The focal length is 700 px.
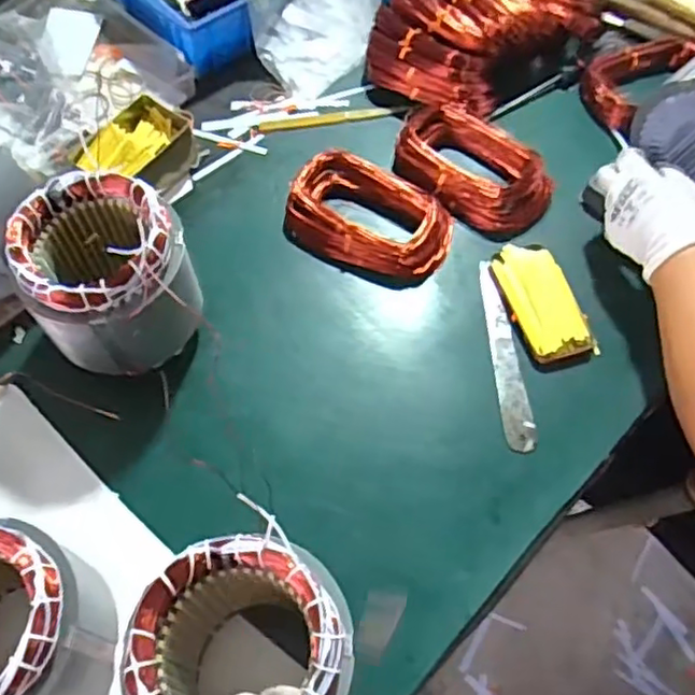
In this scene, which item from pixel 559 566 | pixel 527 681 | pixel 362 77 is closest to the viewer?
pixel 362 77

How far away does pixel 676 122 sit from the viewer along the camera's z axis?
0.752 metres

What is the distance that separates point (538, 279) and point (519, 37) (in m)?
0.380

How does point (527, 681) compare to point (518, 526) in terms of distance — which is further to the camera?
point (527, 681)

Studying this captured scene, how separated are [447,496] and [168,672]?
30.8 centimetres

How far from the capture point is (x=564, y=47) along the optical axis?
999mm

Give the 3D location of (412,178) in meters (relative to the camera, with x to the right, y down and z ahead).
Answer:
(0.081, -0.210, 0.862)

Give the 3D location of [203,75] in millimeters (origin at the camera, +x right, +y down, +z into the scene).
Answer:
(-194, -366, 939)

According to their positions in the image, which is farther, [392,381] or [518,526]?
[392,381]

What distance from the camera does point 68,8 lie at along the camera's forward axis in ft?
3.269

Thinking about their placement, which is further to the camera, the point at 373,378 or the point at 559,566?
the point at 559,566

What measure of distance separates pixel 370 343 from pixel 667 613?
1023 millimetres

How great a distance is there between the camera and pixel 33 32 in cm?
97.7

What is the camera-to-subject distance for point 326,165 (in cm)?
83.8

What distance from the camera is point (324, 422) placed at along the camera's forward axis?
738 mm

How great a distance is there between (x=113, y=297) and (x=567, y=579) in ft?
3.770

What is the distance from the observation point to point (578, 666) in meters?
1.273

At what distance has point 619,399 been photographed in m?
0.725

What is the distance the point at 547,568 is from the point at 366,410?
2.858 feet

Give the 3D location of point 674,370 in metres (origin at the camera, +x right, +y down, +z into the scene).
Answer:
(0.315, 0.022, 0.672)

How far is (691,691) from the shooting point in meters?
1.345

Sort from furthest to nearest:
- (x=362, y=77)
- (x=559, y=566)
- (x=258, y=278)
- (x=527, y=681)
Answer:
(x=559, y=566)
(x=527, y=681)
(x=362, y=77)
(x=258, y=278)

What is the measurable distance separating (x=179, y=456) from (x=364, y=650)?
0.260m
